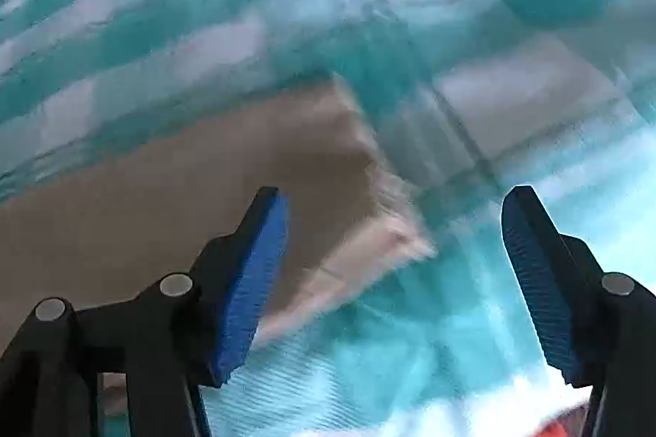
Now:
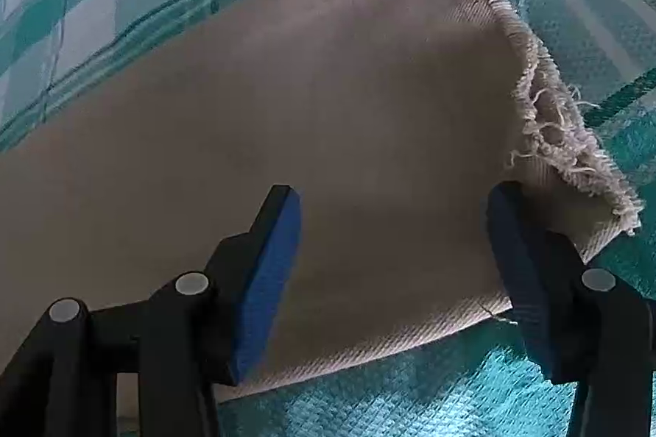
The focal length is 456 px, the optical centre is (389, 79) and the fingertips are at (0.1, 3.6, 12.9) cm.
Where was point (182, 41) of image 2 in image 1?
[149, 146]
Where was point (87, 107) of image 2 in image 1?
[74, 183]
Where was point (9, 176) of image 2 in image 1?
out of view
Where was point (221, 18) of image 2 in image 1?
[180, 133]
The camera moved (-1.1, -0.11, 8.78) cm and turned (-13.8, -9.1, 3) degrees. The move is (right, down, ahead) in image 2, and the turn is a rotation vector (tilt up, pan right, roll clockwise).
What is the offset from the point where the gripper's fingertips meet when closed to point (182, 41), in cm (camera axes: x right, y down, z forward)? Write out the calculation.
Match in image 1: (149, 146)
Lens distortion: too large to triangulate
Depth ≈ 19.0 cm
Right of the camera ≈ -9.4 cm
Down from the camera ≈ -1.7 cm
From the fingertips = (right, down, depth) − fingertips = (-9.4, -1.7, 19.0) − (0.1, 3.6, 12.9) = (-9.5, -5.3, 6.1) cm
If I closed now, would that point be between the fingertips? no
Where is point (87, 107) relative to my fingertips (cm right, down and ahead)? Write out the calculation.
Match in image 1: (74, 183)
Lens distortion: too large to triangulate
Depth ≈ 20.3 cm
Right of the camera ≈ -16.1 cm
Down from the camera ≈ 1.5 cm
From the fingertips = (right, down, depth) − fingertips = (-16.1, 1.5, 20.3) − (0.1, 3.6, 12.9) = (-16.2, -2.1, 7.4) cm
If I closed now, would that point be between the fingertips? no
